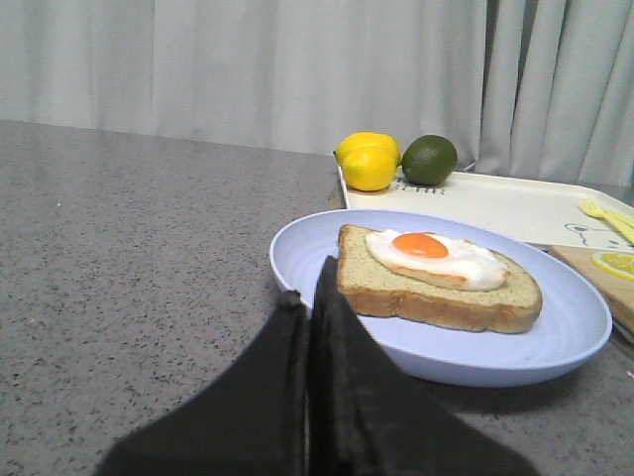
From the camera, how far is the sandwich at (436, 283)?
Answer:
12.7 in
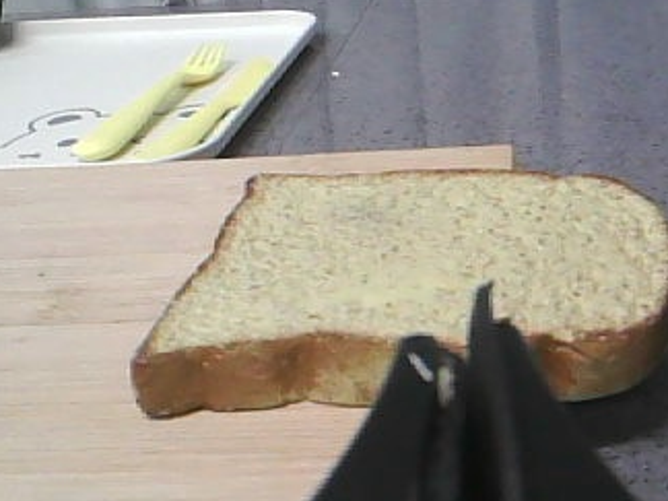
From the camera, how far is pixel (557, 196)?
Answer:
12.7 in
